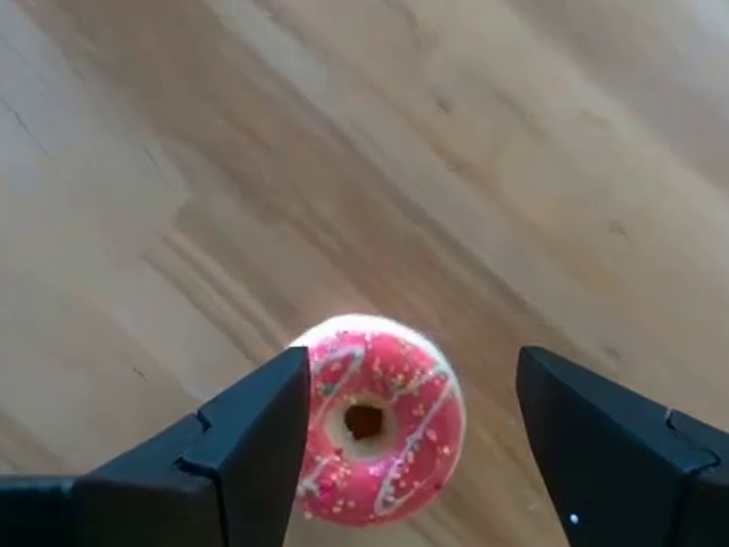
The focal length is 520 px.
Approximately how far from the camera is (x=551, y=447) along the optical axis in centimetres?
8.9

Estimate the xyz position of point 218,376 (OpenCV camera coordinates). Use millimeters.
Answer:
(-38, 27, 134)

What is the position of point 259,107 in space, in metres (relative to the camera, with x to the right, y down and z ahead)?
(-0.028, -0.045, 0.140)

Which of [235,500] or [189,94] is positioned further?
[189,94]

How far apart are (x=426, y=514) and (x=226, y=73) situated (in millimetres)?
129

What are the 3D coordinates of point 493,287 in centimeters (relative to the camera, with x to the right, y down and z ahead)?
(3.5, 0.4, 13.9)

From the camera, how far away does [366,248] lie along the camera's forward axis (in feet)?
0.453

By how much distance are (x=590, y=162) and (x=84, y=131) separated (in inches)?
5.39

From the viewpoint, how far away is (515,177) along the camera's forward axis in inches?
5.55

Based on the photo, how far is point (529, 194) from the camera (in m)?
0.141

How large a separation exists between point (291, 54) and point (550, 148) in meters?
0.076

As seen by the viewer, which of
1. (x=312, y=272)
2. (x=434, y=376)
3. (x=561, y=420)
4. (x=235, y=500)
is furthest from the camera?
(x=312, y=272)

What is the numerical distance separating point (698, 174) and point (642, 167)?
0.053 feet

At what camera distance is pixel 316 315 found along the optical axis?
0.447 feet

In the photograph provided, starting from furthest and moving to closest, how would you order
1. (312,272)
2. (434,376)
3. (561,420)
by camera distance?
(312,272) > (434,376) > (561,420)

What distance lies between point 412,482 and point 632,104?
118mm

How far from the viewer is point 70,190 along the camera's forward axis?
0.136m

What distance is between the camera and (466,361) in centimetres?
13.7

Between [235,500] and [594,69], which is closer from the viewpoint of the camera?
[235,500]

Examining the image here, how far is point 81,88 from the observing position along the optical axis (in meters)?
0.138

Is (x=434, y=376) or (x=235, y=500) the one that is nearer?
(x=235, y=500)

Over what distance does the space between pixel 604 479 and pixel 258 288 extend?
0.303 feet

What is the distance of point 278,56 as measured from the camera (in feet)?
0.462
